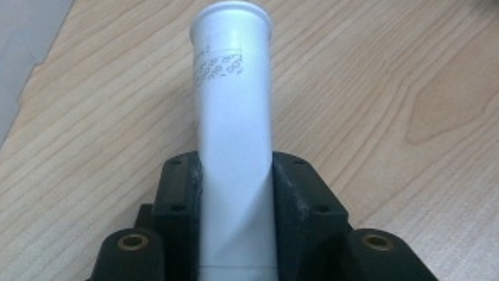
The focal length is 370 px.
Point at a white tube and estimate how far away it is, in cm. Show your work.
Location: (232, 139)
Edges: (201, 160), (272, 159)
Size in pixels = √((272 − 201)² + (160 − 159)²) = 71 px
Real size ≈ 1.8 cm
Depth = focal length × real size / size in pixels = 370 × 1.8 / 71 = 9.4 cm
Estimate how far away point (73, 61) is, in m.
0.155
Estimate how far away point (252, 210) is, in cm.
9.0
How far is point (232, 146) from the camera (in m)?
0.093
